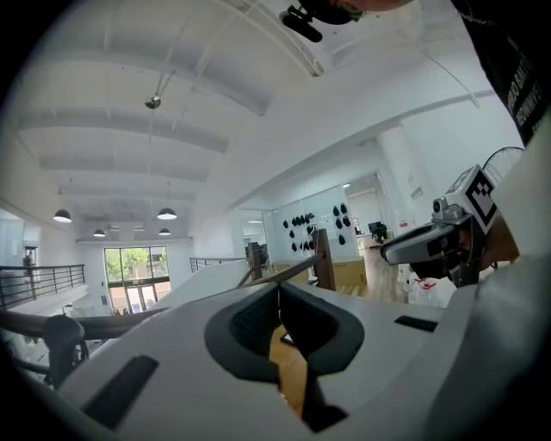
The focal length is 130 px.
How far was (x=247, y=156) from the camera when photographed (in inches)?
89.47

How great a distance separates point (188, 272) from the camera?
5307 millimetres

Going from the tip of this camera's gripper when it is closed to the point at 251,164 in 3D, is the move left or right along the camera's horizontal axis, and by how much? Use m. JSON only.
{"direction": "left", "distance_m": 0.439}

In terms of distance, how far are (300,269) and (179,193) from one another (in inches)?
200.70

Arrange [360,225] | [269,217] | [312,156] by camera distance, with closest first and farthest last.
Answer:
1. [312,156]
2. [269,217]
3. [360,225]

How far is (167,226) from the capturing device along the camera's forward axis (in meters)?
4.72

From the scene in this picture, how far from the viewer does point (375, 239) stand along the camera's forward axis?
16.133 feet

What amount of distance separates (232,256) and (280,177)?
228.5 cm

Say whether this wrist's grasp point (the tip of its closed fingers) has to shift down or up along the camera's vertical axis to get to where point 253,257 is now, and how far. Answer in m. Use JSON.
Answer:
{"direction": "down", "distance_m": 0.625}

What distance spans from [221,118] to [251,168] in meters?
1.28

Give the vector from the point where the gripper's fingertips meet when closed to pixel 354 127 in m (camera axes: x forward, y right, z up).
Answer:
(0.945, 0.792, 0.994)

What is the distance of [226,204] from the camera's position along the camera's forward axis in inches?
109.14

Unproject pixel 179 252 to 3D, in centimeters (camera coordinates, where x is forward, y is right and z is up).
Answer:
(524.7, -458.3, -158.4)

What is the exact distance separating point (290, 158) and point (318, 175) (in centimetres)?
201.8

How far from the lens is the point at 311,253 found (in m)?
3.48

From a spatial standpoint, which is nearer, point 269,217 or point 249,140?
point 249,140

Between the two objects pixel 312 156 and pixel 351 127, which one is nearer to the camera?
pixel 351 127

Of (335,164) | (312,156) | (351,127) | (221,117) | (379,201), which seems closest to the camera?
(351,127)

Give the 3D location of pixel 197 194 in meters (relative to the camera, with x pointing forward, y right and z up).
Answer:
(4.379, -2.929, 0.942)

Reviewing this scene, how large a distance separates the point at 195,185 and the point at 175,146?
178.9 cm

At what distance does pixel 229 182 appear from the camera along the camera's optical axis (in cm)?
272.6

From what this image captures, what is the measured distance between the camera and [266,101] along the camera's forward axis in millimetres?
1869

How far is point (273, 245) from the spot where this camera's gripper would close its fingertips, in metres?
4.13

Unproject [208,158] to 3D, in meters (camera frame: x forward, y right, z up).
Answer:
(3.140, -1.842, 1.657)

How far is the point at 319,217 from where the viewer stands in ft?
10.96

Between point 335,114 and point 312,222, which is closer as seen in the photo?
point 335,114

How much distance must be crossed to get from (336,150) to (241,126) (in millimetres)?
2140
